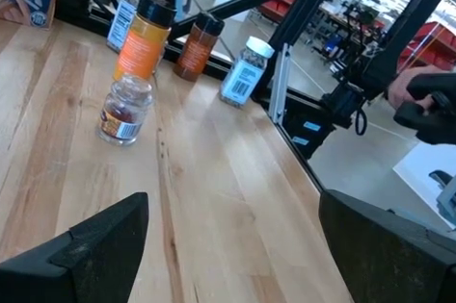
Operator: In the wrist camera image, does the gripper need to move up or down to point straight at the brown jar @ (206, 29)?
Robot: up
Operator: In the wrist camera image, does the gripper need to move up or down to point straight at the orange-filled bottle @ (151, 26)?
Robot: up
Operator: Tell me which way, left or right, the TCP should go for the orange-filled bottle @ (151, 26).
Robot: left
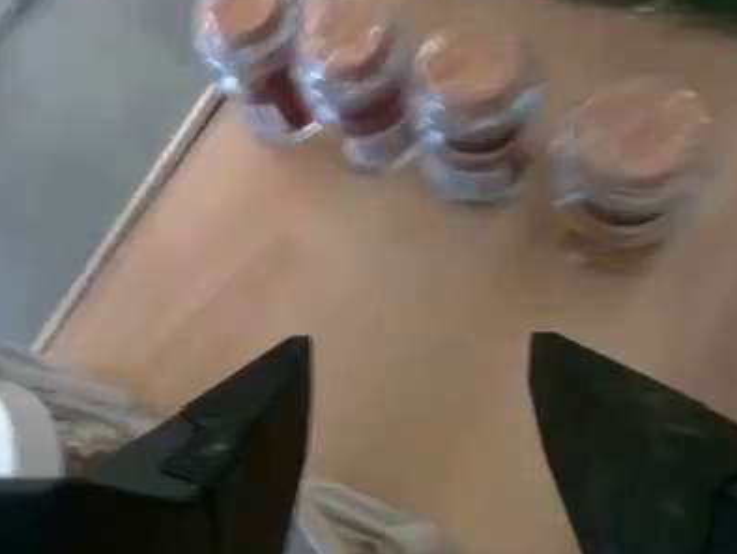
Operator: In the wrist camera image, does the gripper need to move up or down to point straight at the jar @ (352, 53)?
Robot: up
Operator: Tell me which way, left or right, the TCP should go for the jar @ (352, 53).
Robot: left
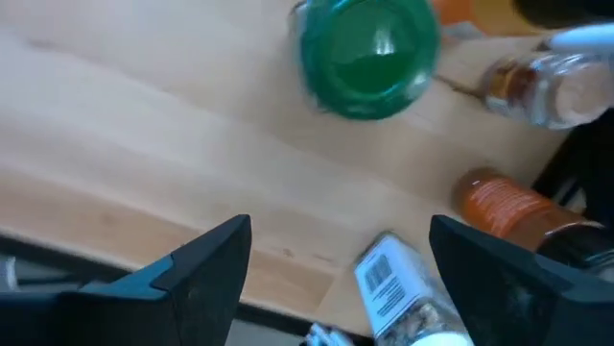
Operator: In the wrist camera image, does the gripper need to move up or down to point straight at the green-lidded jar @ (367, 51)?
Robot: up
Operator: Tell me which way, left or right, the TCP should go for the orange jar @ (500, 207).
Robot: right
